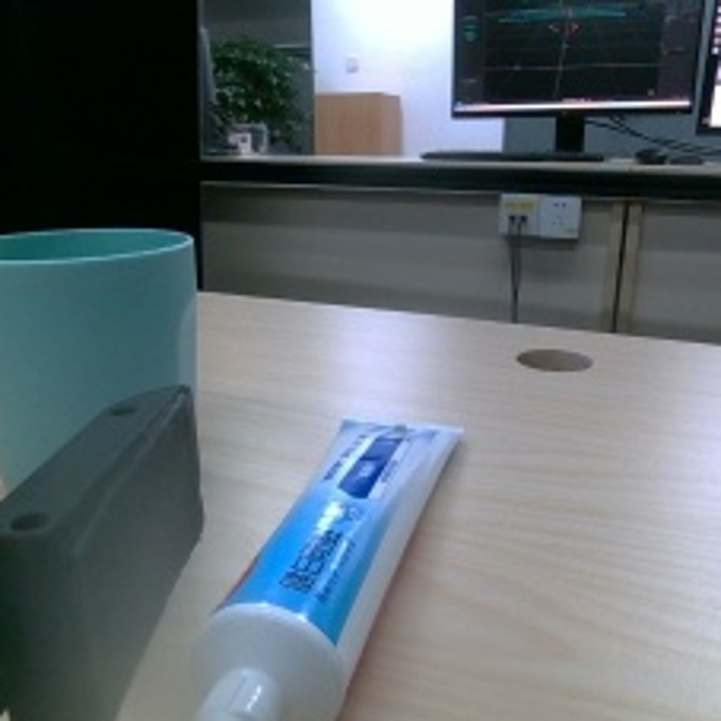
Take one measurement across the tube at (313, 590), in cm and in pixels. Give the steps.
True span ≈ 3.4 cm
Endpoints: (252, 564), (374, 617)
Span in pixels = sqrt((374 - 252)^2 + (617 - 564)^2) = 133 px
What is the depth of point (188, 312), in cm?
25.6
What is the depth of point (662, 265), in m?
1.41
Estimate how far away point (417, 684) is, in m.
0.18
